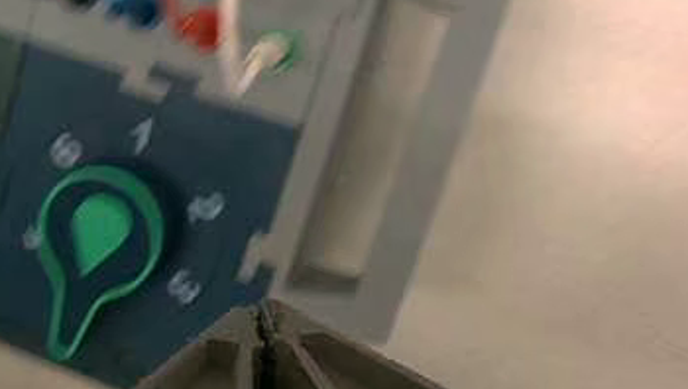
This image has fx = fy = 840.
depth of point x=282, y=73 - 10.4in.
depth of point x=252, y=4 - 10.3in.
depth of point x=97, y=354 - 11.2in.
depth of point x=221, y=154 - 10.6in.
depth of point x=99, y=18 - 10.5in.
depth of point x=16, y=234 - 11.1in.
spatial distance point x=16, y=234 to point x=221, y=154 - 3.2in.
